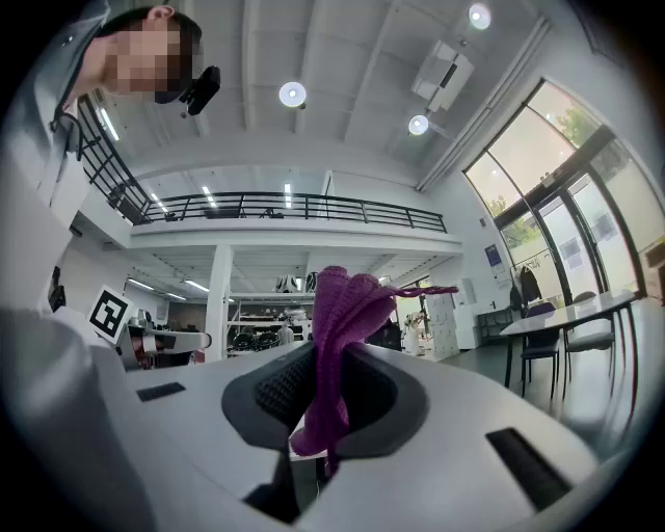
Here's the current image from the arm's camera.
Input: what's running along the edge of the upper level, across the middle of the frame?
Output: a black metal railing
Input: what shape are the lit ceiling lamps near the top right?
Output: They look round.
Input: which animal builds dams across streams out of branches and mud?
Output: the beaver
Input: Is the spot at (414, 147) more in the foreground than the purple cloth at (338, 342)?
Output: Nope.
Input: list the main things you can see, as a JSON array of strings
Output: ["gripper jaws", "purple cloth", "white table", "person", "black and white square marker", "railing", "ceiling lights", "chairs", "round table", "glass doors", "shelves"]
